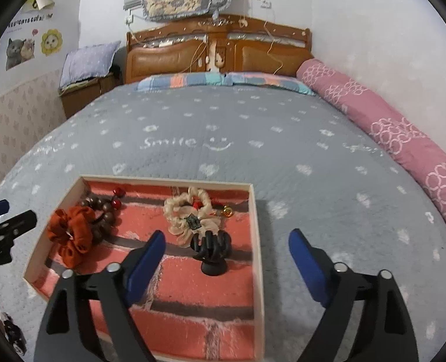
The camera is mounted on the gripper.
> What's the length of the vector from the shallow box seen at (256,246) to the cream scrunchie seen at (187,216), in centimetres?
9.9 cm
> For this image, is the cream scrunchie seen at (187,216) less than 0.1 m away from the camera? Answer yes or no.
no
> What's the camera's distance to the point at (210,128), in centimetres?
52.5 cm
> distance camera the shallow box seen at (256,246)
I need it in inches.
7.7 in
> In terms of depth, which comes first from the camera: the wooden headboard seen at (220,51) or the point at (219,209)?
the point at (219,209)
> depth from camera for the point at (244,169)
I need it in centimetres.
36.5 cm
